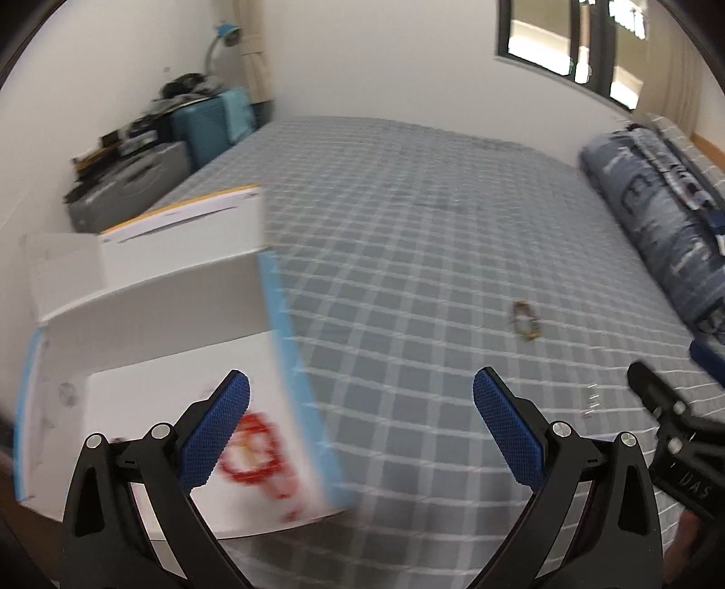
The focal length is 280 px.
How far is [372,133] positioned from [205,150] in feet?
2.080

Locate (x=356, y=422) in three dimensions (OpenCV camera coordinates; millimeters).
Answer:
(-4, 125, 259)

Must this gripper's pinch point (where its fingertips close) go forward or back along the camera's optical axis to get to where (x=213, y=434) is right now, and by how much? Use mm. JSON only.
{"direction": "back", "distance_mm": 55}

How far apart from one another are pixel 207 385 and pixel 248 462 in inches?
4.09

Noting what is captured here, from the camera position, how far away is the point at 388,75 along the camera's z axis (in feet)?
2.841

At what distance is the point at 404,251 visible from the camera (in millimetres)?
469

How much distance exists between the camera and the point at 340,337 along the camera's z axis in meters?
0.330

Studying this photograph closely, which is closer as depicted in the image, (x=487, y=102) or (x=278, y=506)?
(x=278, y=506)

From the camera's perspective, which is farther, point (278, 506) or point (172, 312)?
point (172, 312)

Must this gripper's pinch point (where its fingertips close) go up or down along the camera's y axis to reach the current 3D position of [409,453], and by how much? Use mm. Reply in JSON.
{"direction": "down", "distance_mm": 116}

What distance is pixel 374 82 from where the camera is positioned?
2.945ft

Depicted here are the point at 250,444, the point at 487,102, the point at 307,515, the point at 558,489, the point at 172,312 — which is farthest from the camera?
the point at 487,102

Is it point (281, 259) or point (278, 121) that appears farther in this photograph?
point (278, 121)

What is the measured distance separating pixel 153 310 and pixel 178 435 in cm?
25.0

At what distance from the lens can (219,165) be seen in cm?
77.8

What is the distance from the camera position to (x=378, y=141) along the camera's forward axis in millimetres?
879

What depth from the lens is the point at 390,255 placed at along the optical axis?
0.457 metres

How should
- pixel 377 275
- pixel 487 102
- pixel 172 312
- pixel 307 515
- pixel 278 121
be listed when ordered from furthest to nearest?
pixel 278 121
pixel 487 102
pixel 377 275
pixel 172 312
pixel 307 515

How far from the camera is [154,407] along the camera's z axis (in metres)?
0.243

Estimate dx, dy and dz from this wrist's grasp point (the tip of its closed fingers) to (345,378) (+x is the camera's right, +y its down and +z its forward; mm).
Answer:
(-17, 53, 162)

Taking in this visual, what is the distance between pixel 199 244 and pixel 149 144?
0.646 meters

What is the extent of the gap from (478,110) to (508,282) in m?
0.890

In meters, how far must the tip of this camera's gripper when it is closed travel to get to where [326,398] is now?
0.166

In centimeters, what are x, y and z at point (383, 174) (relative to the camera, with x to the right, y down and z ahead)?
(6.3, -34.5, 72.9)

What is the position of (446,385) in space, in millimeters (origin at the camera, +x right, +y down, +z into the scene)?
(95, 98, 288)

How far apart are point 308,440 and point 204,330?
0.571 ft

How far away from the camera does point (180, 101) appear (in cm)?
67.6
